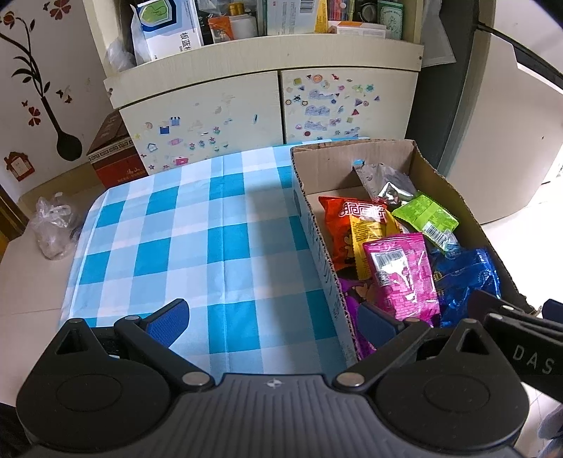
Is the gap between the camera and the surface at (67, 344) smaller than 4 centimetres? (Y/N)
Answer:
N
what is distance of the surface at (342, 145) to the camera
[centimeters]
Answer:
roughly 30.7 centimetres
From this vantage point, how far off is the surface at (226, 439)? [centimeters]
Answer:
roughly 4.0 centimetres
